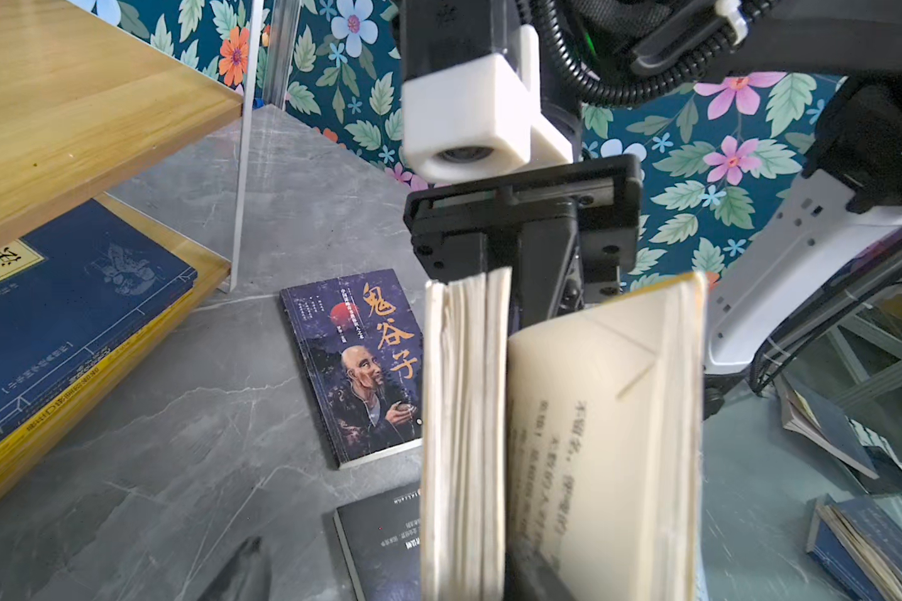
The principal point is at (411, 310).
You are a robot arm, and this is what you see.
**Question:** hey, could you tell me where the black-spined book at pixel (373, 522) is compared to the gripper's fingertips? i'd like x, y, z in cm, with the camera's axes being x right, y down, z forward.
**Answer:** (-1.2, 11.1, 26.4)

